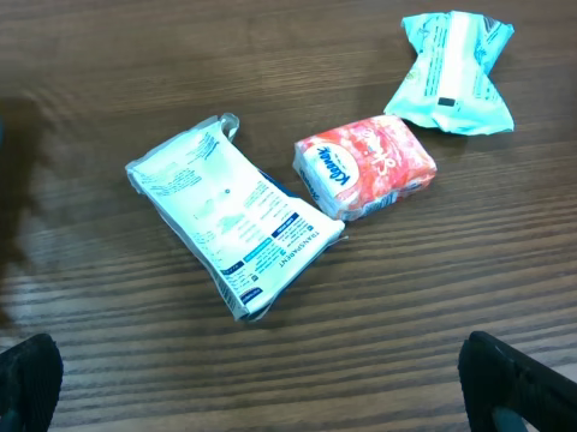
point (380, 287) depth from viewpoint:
22.9 cm
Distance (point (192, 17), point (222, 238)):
24.2 cm
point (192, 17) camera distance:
34.7 cm
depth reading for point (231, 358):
20.3 cm
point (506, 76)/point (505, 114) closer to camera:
Point (505, 114)
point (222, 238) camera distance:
20.9 cm
